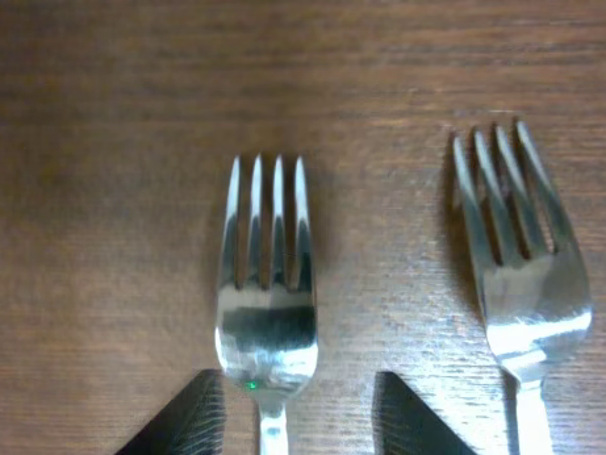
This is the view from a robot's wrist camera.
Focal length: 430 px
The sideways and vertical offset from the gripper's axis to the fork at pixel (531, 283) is 0.058 metres right and 0.018 metres up.
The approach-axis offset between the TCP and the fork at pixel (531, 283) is 0.018 metres.
